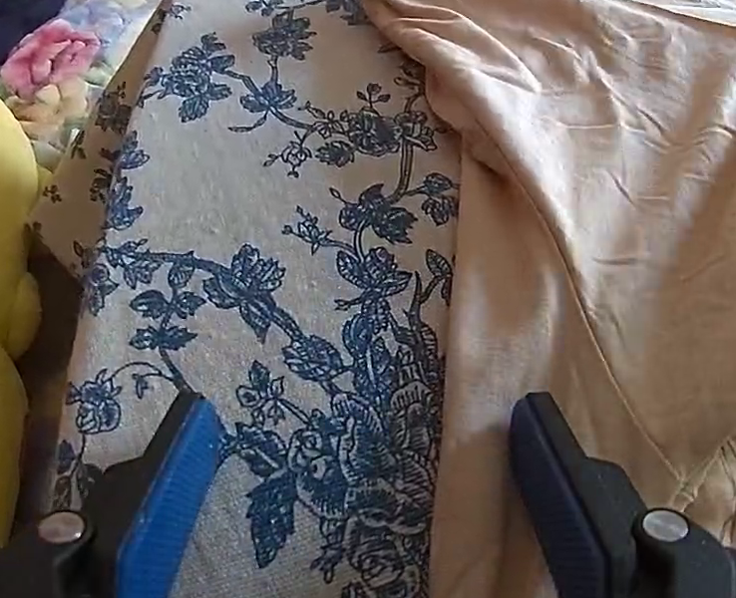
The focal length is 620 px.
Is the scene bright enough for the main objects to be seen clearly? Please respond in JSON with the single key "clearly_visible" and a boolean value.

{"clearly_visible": true}

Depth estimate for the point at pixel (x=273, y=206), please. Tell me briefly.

The point at pixel (x=273, y=206) sits about 6.5 inches away.

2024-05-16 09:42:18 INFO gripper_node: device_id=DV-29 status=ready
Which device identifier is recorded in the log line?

DV-29

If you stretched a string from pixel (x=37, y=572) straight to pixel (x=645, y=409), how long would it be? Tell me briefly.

It's about 4.5 inches.

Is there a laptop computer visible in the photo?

No, there is not.

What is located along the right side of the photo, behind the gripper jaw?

It is a wrinkled piece of peach-coloured fabric with a visible seam.

